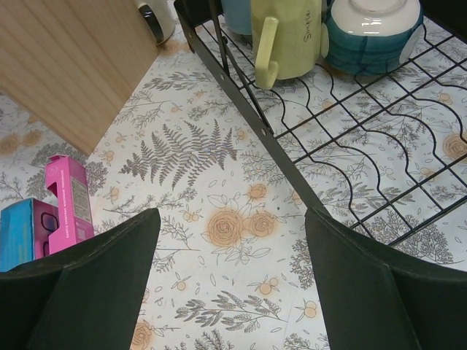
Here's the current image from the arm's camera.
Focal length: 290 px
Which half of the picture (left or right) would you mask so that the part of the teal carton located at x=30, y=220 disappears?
left
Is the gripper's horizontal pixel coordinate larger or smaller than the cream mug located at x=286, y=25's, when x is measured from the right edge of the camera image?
larger
